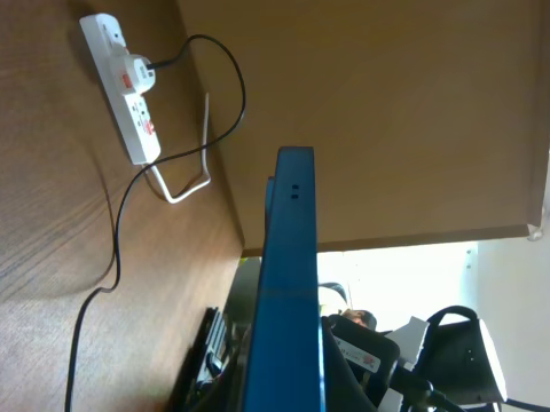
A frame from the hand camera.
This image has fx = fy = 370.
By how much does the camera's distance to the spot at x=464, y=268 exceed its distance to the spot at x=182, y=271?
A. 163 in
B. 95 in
B
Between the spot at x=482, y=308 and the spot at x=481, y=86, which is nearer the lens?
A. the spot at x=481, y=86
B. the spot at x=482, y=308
A
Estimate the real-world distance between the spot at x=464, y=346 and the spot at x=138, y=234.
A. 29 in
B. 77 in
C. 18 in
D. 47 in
C
